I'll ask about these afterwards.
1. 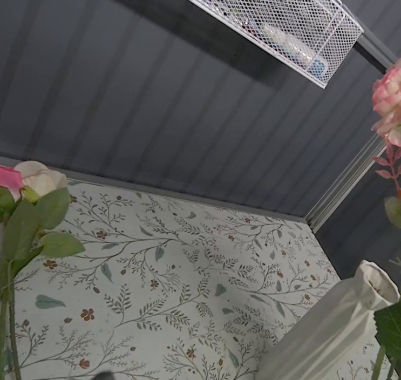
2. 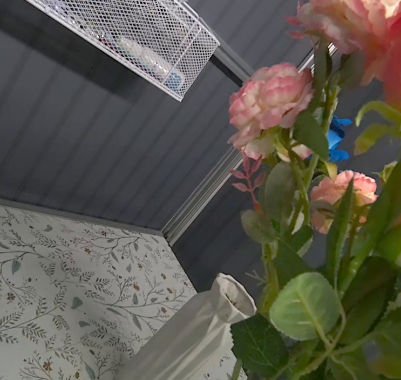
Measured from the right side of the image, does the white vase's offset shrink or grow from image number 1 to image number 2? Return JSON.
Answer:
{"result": "grow"}
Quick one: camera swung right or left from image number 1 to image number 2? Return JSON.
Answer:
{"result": "right"}
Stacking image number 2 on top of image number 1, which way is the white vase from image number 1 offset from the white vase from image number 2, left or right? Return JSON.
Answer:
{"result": "right"}
